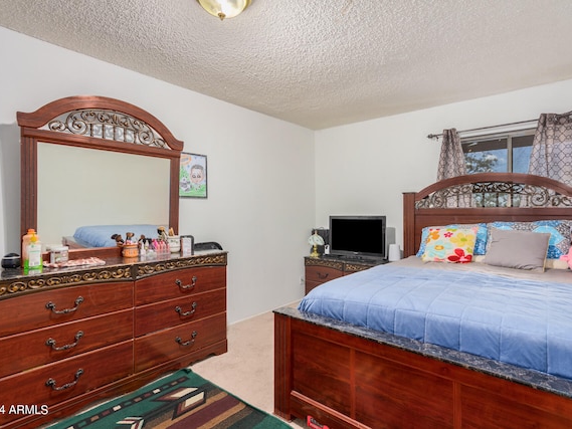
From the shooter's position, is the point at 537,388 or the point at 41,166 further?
the point at 41,166

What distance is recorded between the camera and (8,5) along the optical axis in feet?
6.44

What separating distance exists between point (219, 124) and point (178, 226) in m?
1.24

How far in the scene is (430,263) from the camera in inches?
108

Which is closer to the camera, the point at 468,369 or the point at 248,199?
the point at 468,369

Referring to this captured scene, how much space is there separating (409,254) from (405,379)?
2.26 m

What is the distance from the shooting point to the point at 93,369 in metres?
2.10

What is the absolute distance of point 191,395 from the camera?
7.22 ft

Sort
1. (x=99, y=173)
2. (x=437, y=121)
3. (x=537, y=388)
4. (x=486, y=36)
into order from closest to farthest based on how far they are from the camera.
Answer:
1. (x=537, y=388)
2. (x=486, y=36)
3. (x=99, y=173)
4. (x=437, y=121)

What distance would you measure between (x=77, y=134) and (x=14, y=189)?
0.56 metres

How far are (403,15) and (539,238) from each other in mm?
1981

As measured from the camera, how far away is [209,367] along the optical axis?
8.56 ft

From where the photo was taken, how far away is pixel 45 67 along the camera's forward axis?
7.85ft

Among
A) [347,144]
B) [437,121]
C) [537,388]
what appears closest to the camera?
[537,388]

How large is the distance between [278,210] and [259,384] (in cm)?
230

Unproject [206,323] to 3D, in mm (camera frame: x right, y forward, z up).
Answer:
(-681, 2756, -936)

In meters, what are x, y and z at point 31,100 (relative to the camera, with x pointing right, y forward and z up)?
(-1.81, 2.33, 0.81)

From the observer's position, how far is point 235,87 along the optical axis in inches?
124

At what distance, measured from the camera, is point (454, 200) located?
3.33 m

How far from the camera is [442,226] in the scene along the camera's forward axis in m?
3.22

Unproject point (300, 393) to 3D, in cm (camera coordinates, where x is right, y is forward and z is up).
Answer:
(9, 188, -107)

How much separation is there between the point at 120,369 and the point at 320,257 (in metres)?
2.56
